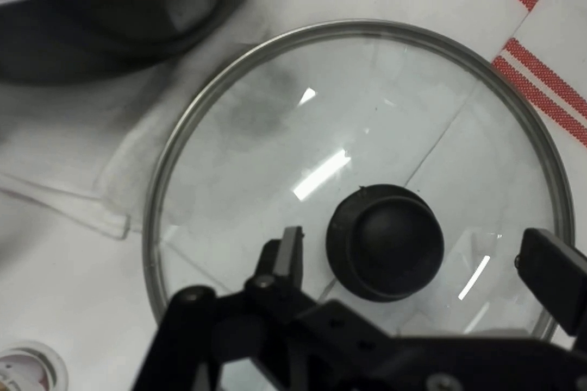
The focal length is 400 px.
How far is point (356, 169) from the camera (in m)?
0.242
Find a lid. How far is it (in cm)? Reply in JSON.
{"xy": [359, 131], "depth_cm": 24.2}
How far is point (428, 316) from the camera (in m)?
0.246
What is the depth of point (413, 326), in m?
0.244
